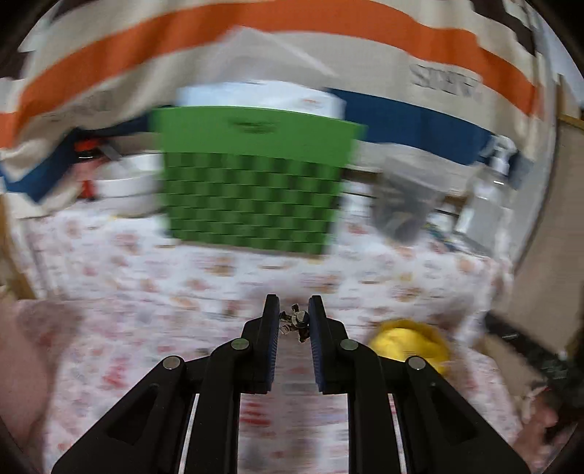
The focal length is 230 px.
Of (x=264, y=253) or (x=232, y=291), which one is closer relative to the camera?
(x=264, y=253)

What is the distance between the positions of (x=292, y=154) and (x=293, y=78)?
104 mm

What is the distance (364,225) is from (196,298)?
0.836 feet

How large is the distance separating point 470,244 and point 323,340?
0.378 m

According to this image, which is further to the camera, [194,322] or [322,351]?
[194,322]

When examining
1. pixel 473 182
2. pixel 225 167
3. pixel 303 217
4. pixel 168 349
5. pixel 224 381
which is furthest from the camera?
pixel 473 182

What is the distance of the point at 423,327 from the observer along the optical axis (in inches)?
11.08

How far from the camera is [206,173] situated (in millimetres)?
175

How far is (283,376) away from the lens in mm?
238

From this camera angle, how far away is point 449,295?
0.289 meters

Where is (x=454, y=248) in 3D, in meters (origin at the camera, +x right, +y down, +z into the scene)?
(0.255, 0.007, 0.281)

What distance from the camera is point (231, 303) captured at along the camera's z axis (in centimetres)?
29.3

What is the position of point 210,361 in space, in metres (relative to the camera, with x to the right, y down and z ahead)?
(-0.028, 0.041, 0.067)

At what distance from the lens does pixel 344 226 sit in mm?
283

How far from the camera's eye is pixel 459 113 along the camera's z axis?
197 mm

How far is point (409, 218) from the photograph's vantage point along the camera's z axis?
25.3cm

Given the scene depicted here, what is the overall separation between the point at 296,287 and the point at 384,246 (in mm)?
121

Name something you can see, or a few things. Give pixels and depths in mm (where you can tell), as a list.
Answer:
- green lattice-sided basket (255, 182): 182 mm
- yellow box (412, 343): 269 mm
- striped cloth (292, 15)
